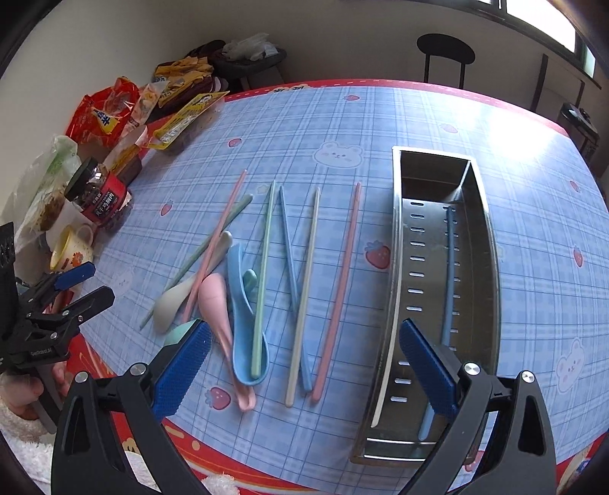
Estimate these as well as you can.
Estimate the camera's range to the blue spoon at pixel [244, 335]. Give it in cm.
Looks like 19.8 cm.
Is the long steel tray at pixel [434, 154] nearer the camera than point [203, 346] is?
no
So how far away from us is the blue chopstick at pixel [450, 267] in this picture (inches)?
I'd estimate 7.4 in.
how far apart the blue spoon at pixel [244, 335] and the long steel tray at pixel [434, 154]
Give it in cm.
The distance is about 26.2 cm.
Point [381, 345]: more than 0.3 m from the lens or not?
no
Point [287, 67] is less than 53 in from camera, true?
yes
